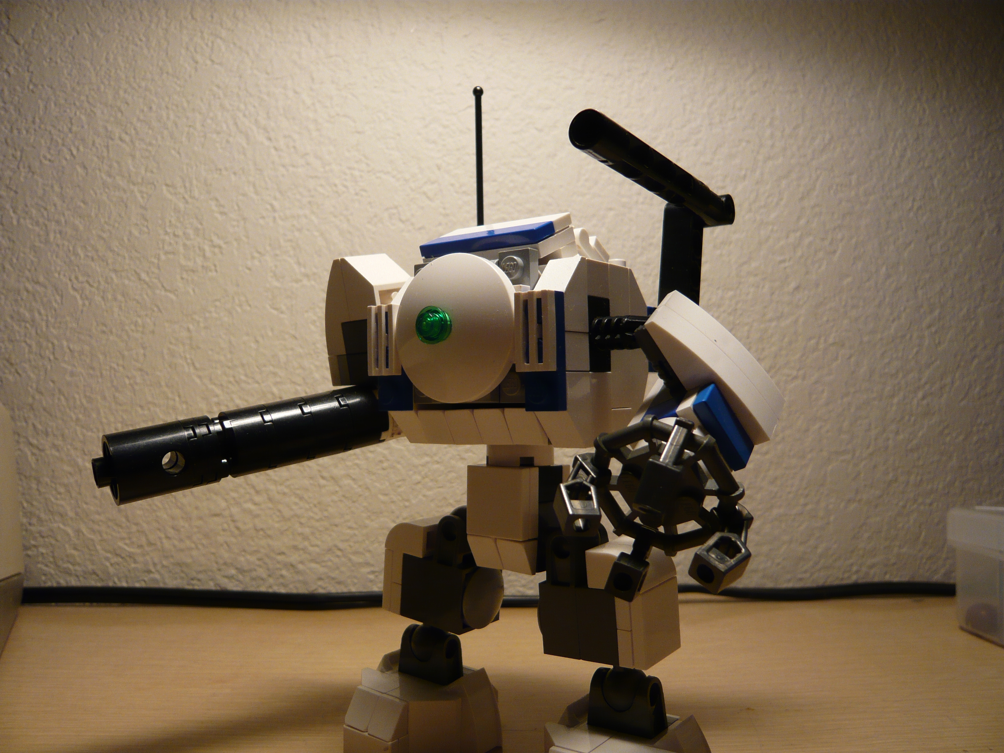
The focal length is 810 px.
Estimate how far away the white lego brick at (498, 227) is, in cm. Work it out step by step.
Edge pixels: (440, 237), (570, 217)
Physical size ~ 3.1 cm
Size in the image = sqrt((570 - 440)**2 + (237 - 217)**2) = 132 px
Distance = focal length * physical size / size in the image = 810 * 3.1 / 132 = 19.0 cm
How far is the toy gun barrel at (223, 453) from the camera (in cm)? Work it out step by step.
Edge pixels: (94, 474), (379, 406)
Physical size ~ 7.3 cm
Size in the image = sqrt((379 - 94)**2 + (474 - 406)**2) = 293 px
Distance = focal length * physical size / size in the image = 810 * 7.3 / 293 = 20.2 cm
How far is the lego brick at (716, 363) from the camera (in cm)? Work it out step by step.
Edge pixels: (653, 312), (776, 425)
Physical size ~ 3.4 cm
Size in the image = sqrt((776 - 653)**2 + (425 - 312)**2) = 167 px
Distance = focal length * physical size / size in the image = 810 * 3.4 / 167 = 16.5 cm
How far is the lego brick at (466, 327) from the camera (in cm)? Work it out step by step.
Edge pixels: (455, 252), (455, 402)
Physical size ~ 3.1 cm
Size in the image = 402 - 252 = 150 px
Distance = focal length * physical size / size in the image = 810 * 3.1 / 150 = 16.7 cm
